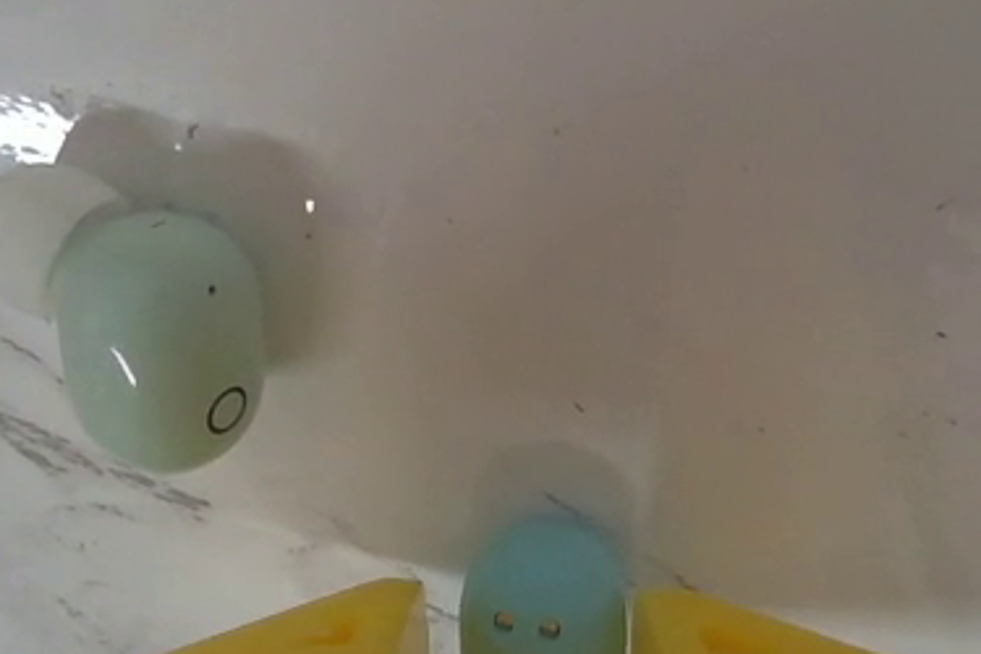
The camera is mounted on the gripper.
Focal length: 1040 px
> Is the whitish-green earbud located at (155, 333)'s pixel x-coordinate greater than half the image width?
No.
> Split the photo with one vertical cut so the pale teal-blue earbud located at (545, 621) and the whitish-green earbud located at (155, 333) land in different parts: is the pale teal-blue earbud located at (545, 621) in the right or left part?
Right.
